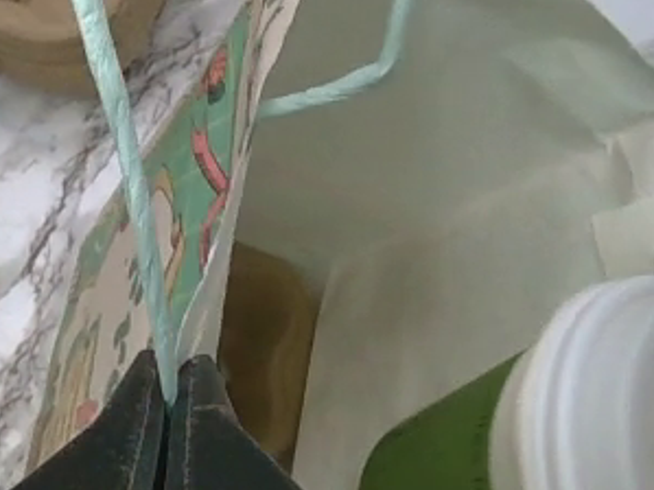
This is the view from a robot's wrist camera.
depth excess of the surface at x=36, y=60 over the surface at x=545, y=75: 16.1 cm
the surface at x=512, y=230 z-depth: 30.1 cm
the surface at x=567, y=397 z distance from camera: 16.0 cm
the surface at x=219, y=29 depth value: 51.2 cm
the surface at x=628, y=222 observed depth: 25.9 cm
